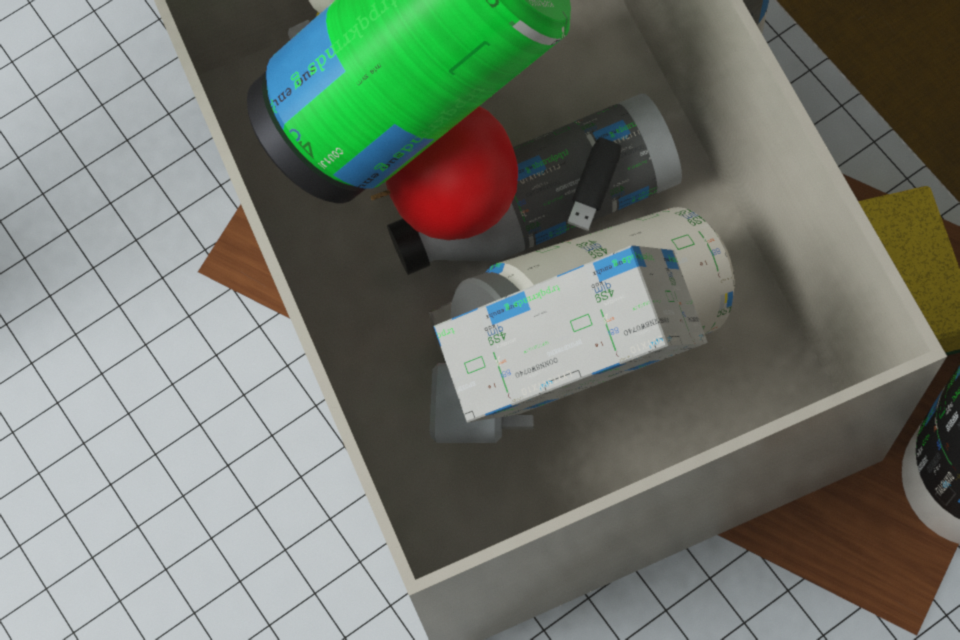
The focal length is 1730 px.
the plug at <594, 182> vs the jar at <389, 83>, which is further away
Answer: plug
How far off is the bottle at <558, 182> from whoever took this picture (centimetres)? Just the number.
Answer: 93.1
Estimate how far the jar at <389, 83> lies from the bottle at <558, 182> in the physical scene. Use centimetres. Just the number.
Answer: 16.9
